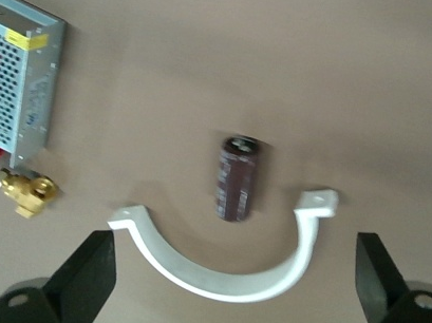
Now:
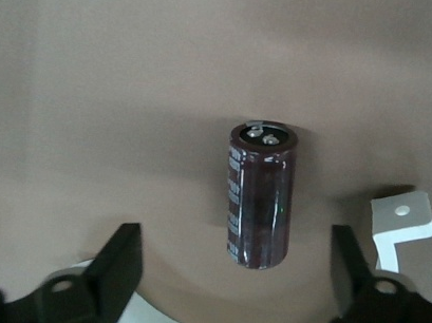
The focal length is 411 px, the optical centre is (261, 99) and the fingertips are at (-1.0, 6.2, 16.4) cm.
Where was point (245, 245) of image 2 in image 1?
[225, 208]
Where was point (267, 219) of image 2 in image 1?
[238, 194]
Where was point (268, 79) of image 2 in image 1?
[250, 113]
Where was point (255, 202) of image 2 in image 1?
[233, 184]
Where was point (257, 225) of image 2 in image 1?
[232, 197]
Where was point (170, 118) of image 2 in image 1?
[190, 127]
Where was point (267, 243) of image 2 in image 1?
[237, 208]
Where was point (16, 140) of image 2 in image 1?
[98, 128]
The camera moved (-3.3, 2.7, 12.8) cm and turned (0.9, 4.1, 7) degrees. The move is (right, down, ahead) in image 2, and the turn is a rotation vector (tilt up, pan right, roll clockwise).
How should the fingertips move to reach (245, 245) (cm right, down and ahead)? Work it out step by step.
Match in image 1: (225, 208)
Lens distortion: small
With the camera's turn undone = (225, 208) rotated by (-0.9, -4.1, -7) degrees = (209, 221)
Shift in x = 209 - 245 = -36 px
Pixels from centre = 209 - 261 = -52 px
Depth = (focal length * move right - pixels from centre * move ahead) / shift = (411 * (-3.3) - (-52) * 12.8) / (-36) = (-1356.3 - (-665.6)) / (-36) = -690.7 / (-36) = 19.2 cm
Right of the camera = (x - centre x) * depth / focal length = (245 - 261) * 19.2 / 411 = -0.7 cm
Down from the camera = (y - centre y) * depth / focal length = (245 - 99) * 19.2 / 411 = 6.8 cm
From the fingertips = (right, down, depth) - fingertips = (-0.7, 6.8, 19.2) - (-1.0, 6.2, 16.4) = (0.3, 0.6, 2.8) cm
Would closing now pinch that exact spot? no
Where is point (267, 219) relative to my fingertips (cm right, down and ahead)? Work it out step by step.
Match in image 1: (238, 194)
Lens distortion: small
With the camera's turn undone = (238, 194) rotated by (-0.9, -4.1, -7) degrees = (221, 205)
Shift in x = 221 - 267 = -46 px
Pixels from centre = 221 - 261 = -40 px
Depth = (focal length * move right - pixels from centre * move ahead) / shift = (411 * (-3.3) - (-40) * 12.8) / (-46) = (-1356.3 - (-512)) / (-46) = -844.3 / (-46) = 18.4 cm
Right of the camera = (x - centre x) * depth / focal length = (267 - 261) * 18.4 / 411 = 0.3 cm
Down from the camera = (y - centre y) * depth / focal length = (219 - 99) * 18.4 / 411 = 5.4 cm
From the fingertips = (right, down, depth) - fingertips = (0.3, 5.4, 18.4) - (-1.0, 6.2, 16.4) = (1.3, -0.8, 2.0) cm
Would closing now pinch that exact spot? no
